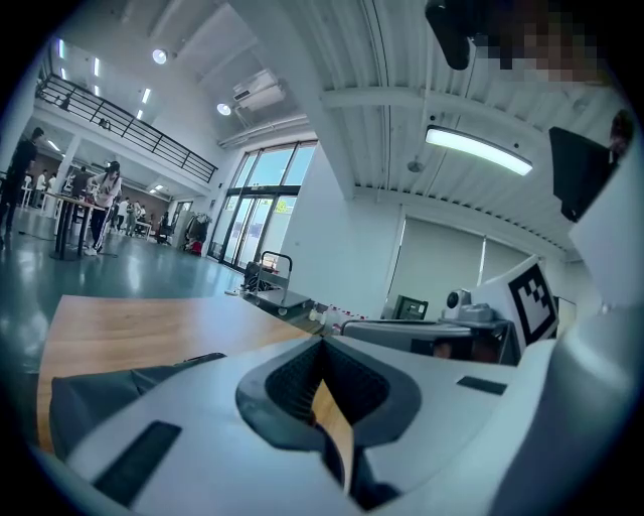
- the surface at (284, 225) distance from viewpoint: 12.5 feet
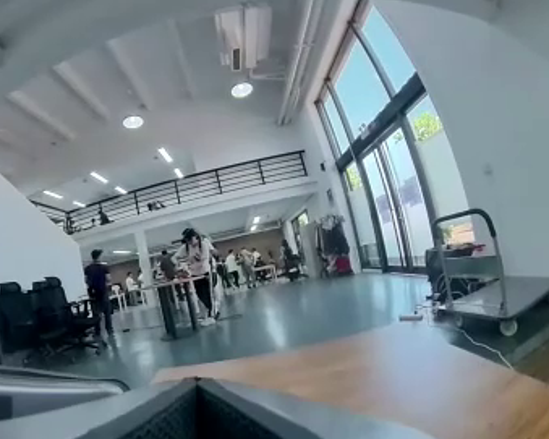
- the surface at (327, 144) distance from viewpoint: 20.7 feet
